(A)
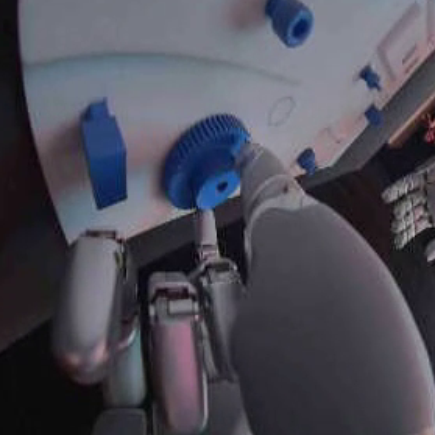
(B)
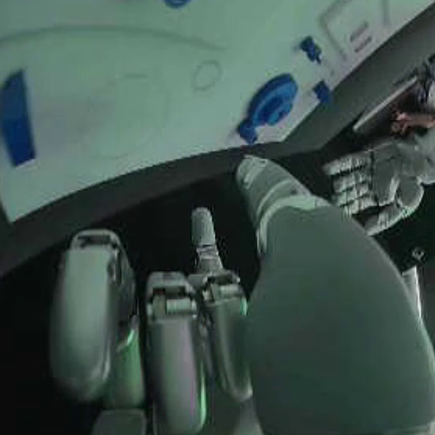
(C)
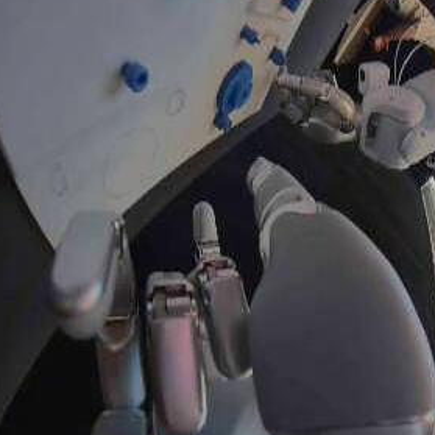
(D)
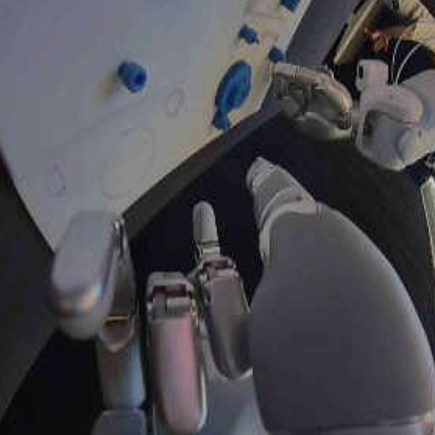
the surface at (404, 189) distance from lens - 1.682 metres
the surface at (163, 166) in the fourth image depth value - 0.247 metres
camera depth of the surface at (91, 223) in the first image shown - 0.116 metres
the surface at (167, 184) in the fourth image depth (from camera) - 0.299 metres
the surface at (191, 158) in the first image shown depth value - 0.111 metres
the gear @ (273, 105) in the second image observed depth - 0.207 metres
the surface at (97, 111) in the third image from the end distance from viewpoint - 0.113 metres
